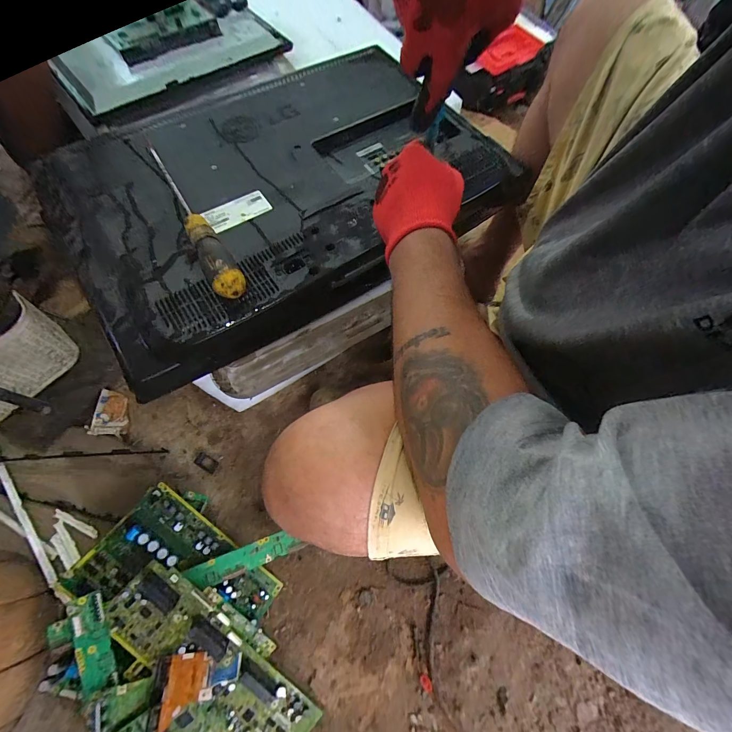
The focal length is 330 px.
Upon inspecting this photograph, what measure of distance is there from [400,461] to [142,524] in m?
0.561

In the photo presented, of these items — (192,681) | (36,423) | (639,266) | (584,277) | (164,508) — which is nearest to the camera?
(639,266)

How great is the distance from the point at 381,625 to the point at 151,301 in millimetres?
666

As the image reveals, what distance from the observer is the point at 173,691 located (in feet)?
1.552

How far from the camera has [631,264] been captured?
23.2 cm

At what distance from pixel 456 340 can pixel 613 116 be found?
0.425 metres

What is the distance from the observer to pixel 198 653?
49.7 centimetres

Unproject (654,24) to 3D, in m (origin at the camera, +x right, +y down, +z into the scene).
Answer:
(0.333, -0.394, 0.378)

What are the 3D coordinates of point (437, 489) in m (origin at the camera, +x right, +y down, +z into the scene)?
(0.040, 0.070, 0.187)

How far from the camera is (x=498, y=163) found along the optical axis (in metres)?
0.474

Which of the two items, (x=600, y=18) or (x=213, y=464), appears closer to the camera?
(x=600, y=18)

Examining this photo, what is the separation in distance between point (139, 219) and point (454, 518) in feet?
1.578

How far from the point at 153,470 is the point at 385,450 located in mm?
627

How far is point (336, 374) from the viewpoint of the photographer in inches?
28.90

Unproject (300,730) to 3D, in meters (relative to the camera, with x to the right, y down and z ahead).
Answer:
(-0.105, 0.586, 0.527)

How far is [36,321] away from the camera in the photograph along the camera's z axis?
2.059 ft

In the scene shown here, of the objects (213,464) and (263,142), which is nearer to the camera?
(263,142)

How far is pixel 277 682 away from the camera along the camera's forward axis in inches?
20.80

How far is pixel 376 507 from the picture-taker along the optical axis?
227 millimetres

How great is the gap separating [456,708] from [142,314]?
0.766m

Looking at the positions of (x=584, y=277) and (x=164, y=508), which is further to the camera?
(x=164, y=508)

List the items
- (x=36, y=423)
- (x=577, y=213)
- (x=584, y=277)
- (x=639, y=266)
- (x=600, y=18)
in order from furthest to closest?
(x=36, y=423), (x=600, y=18), (x=577, y=213), (x=584, y=277), (x=639, y=266)

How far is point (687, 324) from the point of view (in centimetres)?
15.4
